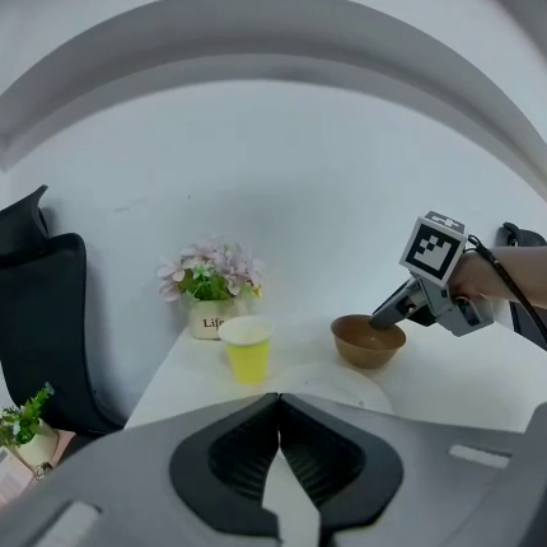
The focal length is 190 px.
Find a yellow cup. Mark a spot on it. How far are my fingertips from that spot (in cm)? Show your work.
Where the fingertips would meet: pixel (290, 390), depth ≈ 11.0 cm
Yellow cup: pixel (247, 335), depth ≈ 26.6 cm
Ahead = object depth − fingertip depth = 26.6 − 11.0 = 15.6 cm
Right of the fingertips ≈ -5.0 cm
Down from the fingertips ≈ -0.7 cm
Total distance = √(ahead² + right² + down²) = √(15.6² + (-5.0)² + (-0.7)²) = 16.4 cm
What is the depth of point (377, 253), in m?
0.47
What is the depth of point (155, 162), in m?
0.34
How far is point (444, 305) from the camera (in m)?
0.19
